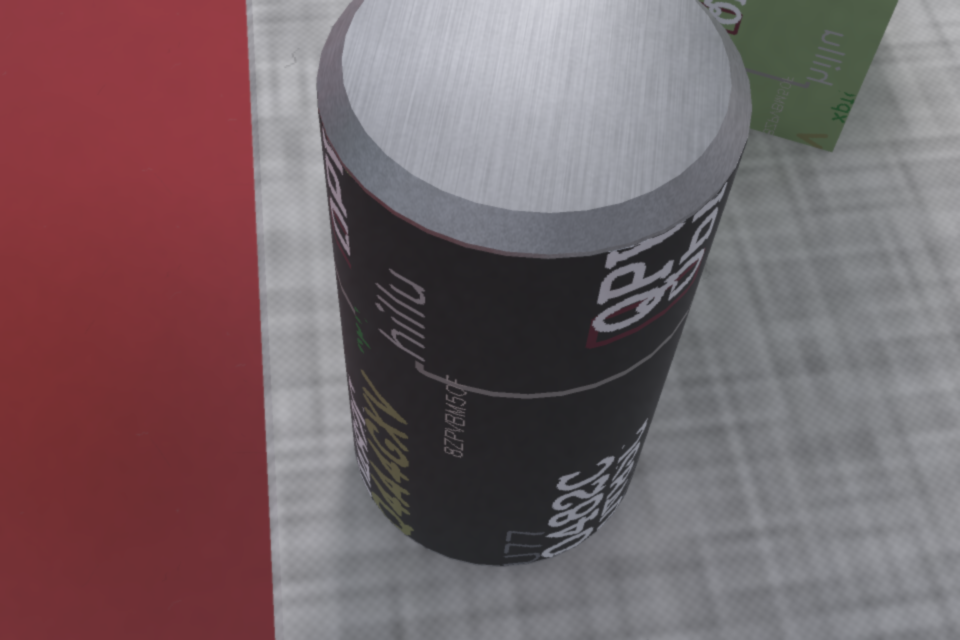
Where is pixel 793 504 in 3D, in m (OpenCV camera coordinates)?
(0.073, 0.043, 0.269)

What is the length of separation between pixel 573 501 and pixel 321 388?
0.254 ft

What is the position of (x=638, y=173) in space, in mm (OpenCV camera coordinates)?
(22, -20, 162)

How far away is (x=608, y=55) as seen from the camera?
175 millimetres

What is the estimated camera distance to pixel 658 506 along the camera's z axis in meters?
0.267

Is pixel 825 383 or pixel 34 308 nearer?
pixel 825 383

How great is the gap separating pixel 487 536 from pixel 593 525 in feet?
0.087

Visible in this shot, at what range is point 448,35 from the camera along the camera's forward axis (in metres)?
0.176

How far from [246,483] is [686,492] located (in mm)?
819

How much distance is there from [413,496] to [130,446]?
0.877 m

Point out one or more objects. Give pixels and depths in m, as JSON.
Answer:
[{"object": "can", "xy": [519, 249], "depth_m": 0.158}]

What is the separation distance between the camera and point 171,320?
44.56 inches

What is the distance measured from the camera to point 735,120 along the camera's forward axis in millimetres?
170

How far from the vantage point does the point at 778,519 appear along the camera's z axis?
0.267m

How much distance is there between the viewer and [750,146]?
0.330m

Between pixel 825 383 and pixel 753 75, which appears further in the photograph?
pixel 753 75

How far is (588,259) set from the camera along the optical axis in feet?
0.526

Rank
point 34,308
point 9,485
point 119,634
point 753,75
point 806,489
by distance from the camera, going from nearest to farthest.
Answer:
point 806,489 < point 753,75 < point 119,634 < point 9,485 < point 34,308
